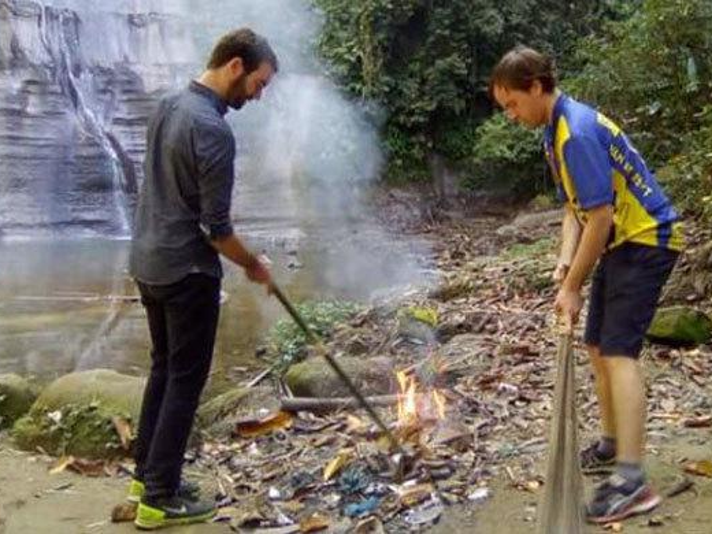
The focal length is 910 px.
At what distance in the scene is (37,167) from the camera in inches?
746

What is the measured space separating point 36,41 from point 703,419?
59.9 ft

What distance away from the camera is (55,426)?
510 centimetres

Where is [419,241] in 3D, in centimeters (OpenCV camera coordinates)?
(116, -46, 1642)

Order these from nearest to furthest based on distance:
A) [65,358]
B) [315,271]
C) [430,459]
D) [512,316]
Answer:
[430,459], [512,316], [65,358], [315,271]

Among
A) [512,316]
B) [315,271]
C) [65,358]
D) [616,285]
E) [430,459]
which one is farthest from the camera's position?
[315,271]

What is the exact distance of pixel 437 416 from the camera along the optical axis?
4626mm

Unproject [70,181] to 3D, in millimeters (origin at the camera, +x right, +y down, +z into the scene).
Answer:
(-5945, -1785, 19212)

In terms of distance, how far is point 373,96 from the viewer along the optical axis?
19.7 meters

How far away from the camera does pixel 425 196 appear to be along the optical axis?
793 inches

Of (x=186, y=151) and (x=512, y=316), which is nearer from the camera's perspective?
(x=186, y=151)

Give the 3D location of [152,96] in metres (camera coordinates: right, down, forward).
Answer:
(-4.61, -3.88, 20.86)

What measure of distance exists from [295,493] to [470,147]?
1649 centimetres

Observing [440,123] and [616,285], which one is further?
[440,123]

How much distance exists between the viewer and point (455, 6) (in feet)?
61.0

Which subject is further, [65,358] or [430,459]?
[65,358]

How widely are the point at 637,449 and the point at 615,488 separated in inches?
6.5

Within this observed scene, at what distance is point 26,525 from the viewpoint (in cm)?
402

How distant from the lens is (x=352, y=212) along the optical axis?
19742mm

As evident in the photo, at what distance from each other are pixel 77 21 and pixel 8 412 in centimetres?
1630

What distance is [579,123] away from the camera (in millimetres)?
3165

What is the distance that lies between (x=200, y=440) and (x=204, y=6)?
18008 millimetres

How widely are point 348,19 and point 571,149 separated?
1716cm
